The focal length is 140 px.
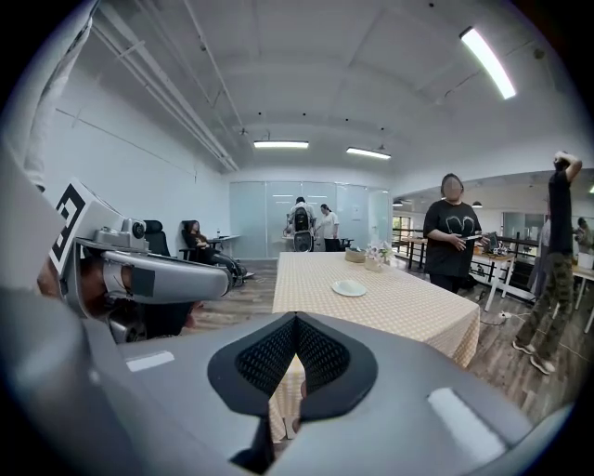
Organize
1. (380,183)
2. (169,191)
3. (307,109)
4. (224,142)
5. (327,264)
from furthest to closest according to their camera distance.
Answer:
(380,183) → (224,142) → (307,109) → (169,191) → (327,264)

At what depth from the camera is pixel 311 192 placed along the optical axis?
13.283ft

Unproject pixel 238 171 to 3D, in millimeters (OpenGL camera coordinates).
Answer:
(-1734, 2016, -3773)

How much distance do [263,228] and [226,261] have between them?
1.93 metres

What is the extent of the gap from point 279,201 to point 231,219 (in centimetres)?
151.1

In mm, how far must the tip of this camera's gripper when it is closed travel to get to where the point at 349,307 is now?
431

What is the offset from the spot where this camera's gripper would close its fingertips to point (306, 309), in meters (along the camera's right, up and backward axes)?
(0.039, -0.184, -0.340)

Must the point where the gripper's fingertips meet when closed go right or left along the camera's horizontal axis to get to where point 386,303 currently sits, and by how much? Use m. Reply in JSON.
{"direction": "right", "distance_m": 0.342}

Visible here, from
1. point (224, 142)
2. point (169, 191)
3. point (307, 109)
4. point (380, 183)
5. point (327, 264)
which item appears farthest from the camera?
point (380, 183)

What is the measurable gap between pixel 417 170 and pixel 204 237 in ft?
18.48

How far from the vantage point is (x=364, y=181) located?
4.18 m

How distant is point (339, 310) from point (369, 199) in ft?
15.58

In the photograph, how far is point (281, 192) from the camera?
396.5 centimetres

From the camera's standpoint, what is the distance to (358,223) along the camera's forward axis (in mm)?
4297

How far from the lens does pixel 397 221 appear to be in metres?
5.21

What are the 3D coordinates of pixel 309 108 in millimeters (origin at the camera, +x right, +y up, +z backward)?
(276, 2926, -2461)

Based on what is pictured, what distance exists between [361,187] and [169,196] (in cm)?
494.6

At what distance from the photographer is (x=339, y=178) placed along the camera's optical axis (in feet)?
13.42

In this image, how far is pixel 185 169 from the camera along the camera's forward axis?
83.18 inches

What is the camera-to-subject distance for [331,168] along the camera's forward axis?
158.59 inches

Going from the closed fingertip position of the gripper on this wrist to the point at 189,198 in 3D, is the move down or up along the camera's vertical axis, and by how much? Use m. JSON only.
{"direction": "up", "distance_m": 0.855}

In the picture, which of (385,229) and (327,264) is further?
(385,229)

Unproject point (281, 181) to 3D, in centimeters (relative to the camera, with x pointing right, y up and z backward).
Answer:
(-45.6, 168.7, -393.4)

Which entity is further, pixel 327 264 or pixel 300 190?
pixel 300 190

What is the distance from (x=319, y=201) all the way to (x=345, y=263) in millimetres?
3367

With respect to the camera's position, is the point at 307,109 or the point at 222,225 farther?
the point at 222,225

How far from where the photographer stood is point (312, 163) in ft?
12.96
